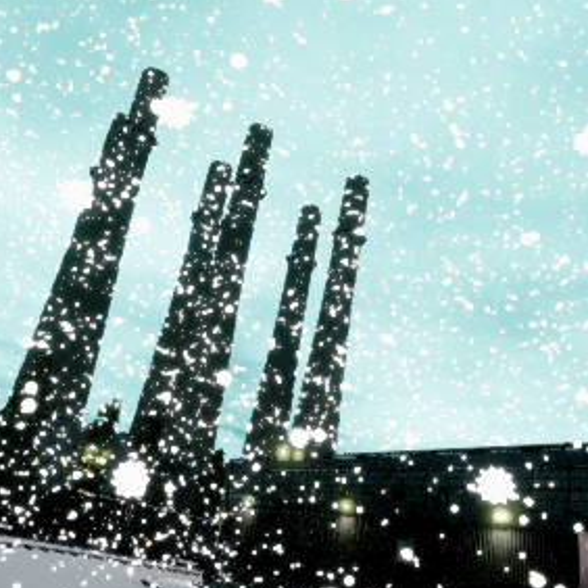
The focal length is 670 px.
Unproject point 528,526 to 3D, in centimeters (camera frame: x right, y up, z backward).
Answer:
(770, -782, -2231)

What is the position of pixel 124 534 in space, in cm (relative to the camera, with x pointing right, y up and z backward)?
(-1698, -2415, -6427)

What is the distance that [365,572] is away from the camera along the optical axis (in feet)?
92.0

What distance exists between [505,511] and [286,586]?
13.9m

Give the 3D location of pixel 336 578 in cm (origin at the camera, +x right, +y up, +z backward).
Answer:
(182, -1284, -2944)

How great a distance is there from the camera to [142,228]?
13.7ft

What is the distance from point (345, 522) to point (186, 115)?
29591 mm

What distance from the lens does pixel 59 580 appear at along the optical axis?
29.2m

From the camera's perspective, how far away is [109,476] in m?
77.6

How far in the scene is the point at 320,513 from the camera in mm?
32192

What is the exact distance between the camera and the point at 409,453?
28.2 metres

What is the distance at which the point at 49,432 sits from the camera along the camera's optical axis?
255 feet

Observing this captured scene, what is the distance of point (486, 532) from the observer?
930 inches

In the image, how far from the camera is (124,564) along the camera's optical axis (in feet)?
179
